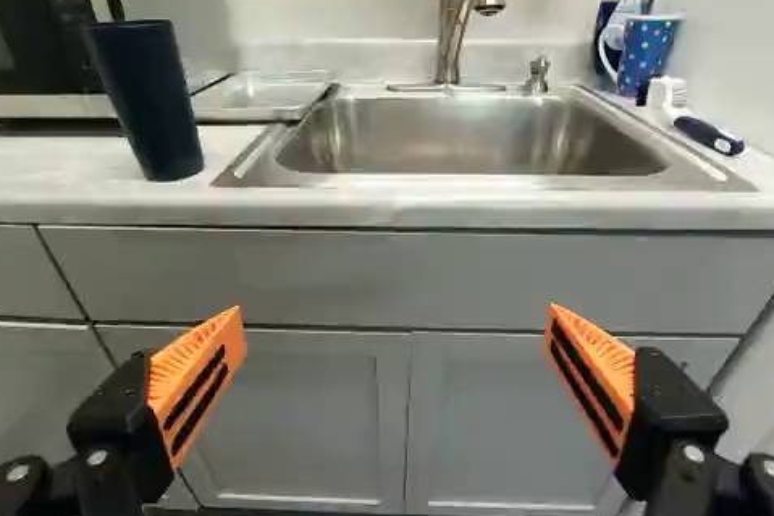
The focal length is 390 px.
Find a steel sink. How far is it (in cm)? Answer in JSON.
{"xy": [474, 138], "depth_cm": 83.6}
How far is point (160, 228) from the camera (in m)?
0.447
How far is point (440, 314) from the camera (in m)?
0.500
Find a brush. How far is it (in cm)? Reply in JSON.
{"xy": [706, 135], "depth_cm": 53.5}
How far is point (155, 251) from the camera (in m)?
0.466
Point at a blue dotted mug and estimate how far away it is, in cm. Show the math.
Pixel: (645, 50)
Opposite edges: (622, 47), (666, 62)
Size in pixels = √((666 - 622)² + (62 - 47)²) = 46 px
Real size ≈ 8.5 cm
Distance from the camera = focal length × real size / size in pixels = 390 × 8.5 / 46 = 72.1 cm
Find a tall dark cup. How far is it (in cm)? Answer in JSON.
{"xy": [149, 99], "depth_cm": 41.9}
